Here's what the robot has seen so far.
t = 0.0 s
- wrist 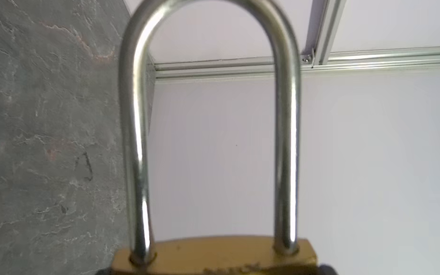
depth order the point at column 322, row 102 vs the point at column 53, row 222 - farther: The point at column 322, row 102
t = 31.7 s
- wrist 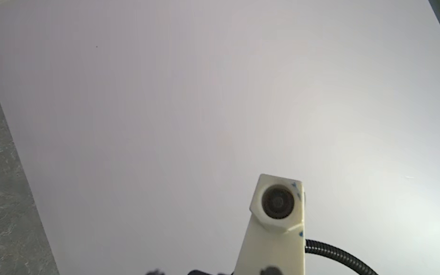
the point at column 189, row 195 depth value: 65.3 centimeters
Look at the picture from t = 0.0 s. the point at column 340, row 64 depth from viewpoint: 74.3 centimeters
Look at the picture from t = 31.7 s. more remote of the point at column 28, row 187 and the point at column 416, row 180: The point at column 416, row 180
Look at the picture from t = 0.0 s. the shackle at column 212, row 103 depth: 76.3 centimeters
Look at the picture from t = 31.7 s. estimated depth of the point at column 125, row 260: 62.6 centimeters
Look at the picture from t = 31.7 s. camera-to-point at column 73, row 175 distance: 62.1 centimeters
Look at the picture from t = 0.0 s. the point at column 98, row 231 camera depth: 45.6 centimeters
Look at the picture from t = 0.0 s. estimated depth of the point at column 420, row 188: 66.6 centimeters
